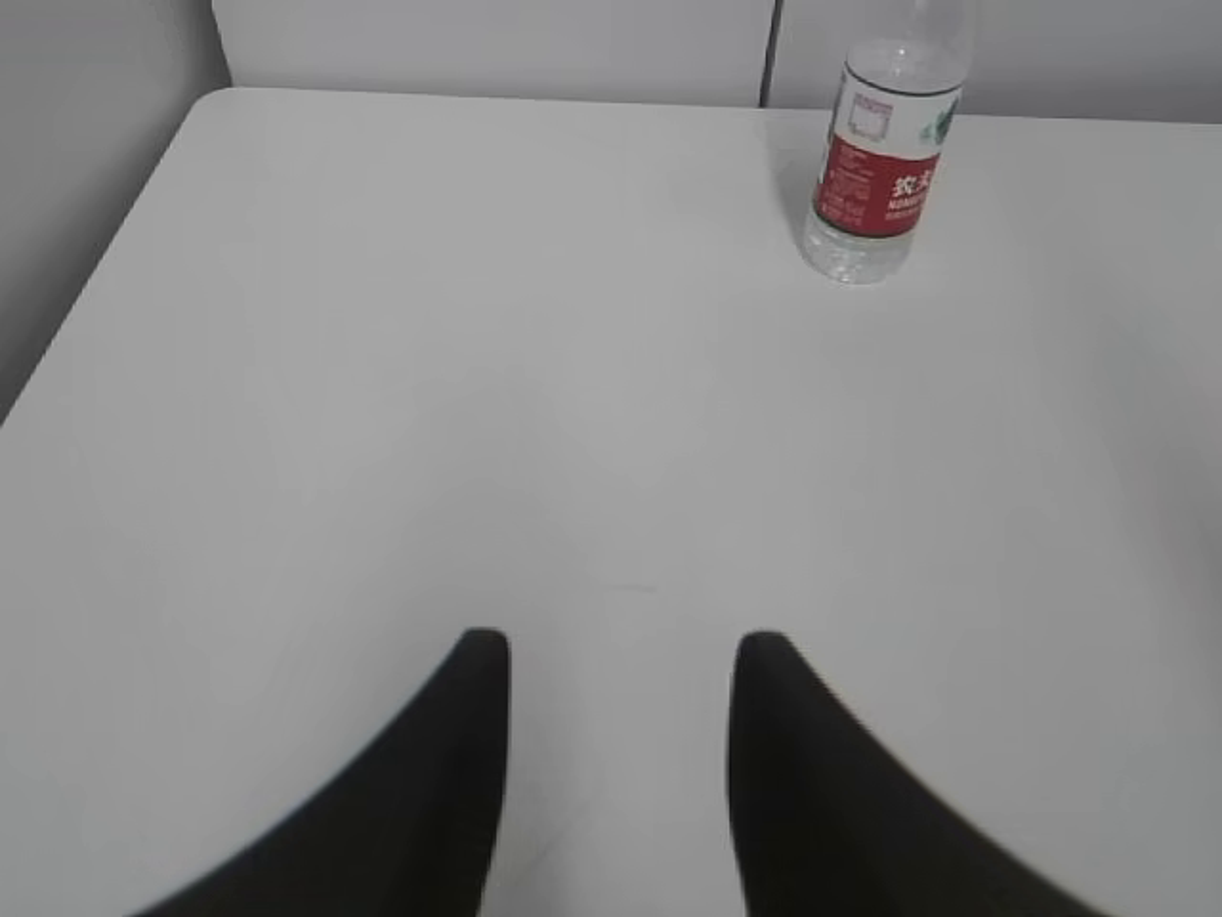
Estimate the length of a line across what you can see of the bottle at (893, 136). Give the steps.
Physical size ≈ 5.6 cm
Edge pixels: (830, 122), (940, 148)
Size in the image = √((940 - 830)² + (148 - 122)²) = 113 px
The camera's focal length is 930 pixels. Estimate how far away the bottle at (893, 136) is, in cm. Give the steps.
Depth = focal length · physical size / size in the image = 930 · 5.6 / 113 = 46.1 cm
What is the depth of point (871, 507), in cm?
41.8
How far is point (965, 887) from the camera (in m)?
0.071
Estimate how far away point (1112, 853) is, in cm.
31.6
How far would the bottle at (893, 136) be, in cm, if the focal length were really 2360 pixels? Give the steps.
Depth = focal length · physical size / size in the image = 2360 · 5.6 / 113 = 117.0 cm
